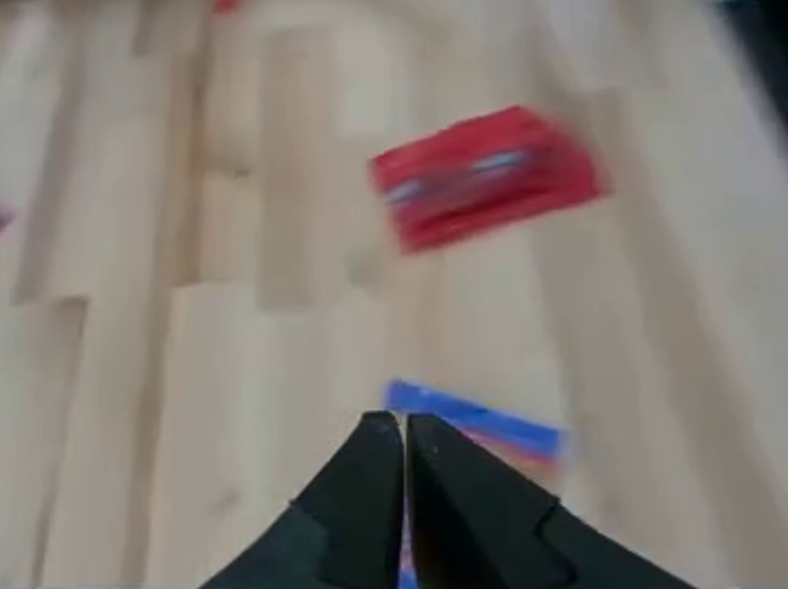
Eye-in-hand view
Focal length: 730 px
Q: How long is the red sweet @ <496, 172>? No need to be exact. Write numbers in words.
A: one hundred four millimetres
